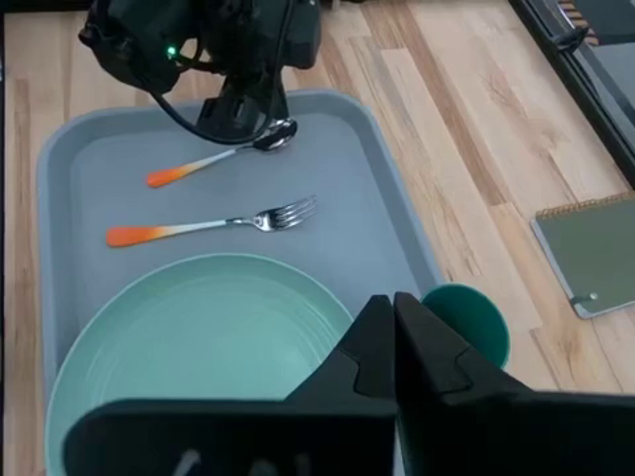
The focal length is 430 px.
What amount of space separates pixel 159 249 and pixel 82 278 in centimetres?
7.3

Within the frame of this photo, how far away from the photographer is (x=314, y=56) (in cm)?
39.6

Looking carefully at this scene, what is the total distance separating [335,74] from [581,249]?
1.267 feet

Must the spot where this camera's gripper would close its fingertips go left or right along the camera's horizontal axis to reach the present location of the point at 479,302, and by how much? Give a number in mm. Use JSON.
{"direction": "right", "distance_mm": 115}

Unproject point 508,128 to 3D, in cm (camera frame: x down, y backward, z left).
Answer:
(-15.2, -57.1, -26.6)

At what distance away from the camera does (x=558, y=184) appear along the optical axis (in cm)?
53.6

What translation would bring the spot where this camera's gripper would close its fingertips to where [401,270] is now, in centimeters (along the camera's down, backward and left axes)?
(1.6, -34.7, -7.4)

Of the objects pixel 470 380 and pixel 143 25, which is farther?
pixel 143 25

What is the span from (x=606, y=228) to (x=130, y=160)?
0.571 meters

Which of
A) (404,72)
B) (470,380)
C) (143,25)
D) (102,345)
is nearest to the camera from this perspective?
(470,380)

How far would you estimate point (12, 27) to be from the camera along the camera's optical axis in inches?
21.61

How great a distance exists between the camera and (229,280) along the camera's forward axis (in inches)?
16.07

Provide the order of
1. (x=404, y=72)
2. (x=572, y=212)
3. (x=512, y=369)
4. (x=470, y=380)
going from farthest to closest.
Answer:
1. (x=404, y=72)
2. (x=572, y=212)
3. (x=512, y=369)
4. (x=470, y=380)

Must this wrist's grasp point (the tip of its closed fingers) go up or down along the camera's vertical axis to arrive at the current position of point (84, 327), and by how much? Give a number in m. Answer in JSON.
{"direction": "down", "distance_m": 0.061}

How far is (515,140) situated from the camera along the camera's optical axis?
0.562 meters

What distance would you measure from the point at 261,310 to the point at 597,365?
360 mm

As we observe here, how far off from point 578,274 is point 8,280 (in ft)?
1.940

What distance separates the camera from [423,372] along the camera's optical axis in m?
0.068

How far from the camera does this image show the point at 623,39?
215.5cm

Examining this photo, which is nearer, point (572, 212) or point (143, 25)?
point (143, 25)

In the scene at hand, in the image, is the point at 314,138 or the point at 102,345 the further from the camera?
the point at 314,138

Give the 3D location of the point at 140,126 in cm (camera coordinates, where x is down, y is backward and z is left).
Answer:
(-12.8, -49.4, 20.1)

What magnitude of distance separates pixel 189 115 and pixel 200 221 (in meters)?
0.138

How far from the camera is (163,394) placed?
1.188 feet

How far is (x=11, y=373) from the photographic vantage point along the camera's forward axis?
369 millimetres

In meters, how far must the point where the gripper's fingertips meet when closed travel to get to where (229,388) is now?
0.305

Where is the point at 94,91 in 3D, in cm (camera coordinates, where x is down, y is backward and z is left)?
(-17.4, -51.7, 26.5)
